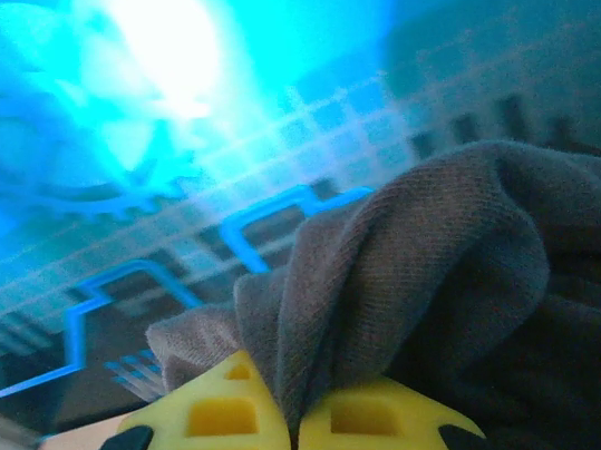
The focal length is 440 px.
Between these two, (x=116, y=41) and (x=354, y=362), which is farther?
(x=116, y=41)

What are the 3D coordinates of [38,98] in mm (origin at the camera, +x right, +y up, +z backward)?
(-240, 116, -387)

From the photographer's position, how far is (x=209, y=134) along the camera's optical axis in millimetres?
420

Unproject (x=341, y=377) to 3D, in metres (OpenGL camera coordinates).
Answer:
(0.007, -0.026, -0.077)

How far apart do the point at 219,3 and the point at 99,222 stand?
0.283 meters

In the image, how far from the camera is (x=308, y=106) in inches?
15.85

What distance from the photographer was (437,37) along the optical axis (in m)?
0.363

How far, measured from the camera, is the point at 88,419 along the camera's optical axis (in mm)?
808

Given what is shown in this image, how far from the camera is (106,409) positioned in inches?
30.80

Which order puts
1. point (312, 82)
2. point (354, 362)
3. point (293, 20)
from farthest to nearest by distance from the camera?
point (312, 82) > point (293, 20) > point (354, 362)

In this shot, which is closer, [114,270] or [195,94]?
[195,94]

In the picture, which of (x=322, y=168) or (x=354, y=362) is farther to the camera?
(x=322, y=168)

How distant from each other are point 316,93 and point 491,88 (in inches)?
6.24

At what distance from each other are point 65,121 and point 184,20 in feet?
0.517

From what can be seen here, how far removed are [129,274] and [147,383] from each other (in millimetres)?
270

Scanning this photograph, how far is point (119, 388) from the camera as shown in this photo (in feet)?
2.415

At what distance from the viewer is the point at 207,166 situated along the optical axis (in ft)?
1.460

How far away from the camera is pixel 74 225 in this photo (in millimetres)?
494

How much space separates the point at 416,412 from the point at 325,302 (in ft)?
0.070

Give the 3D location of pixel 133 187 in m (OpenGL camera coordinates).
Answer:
(-0.179, 0.040, -0.460)

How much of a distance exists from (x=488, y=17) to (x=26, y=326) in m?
0.691

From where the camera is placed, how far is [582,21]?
1.169ft

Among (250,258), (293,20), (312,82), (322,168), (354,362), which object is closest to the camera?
(354,362)
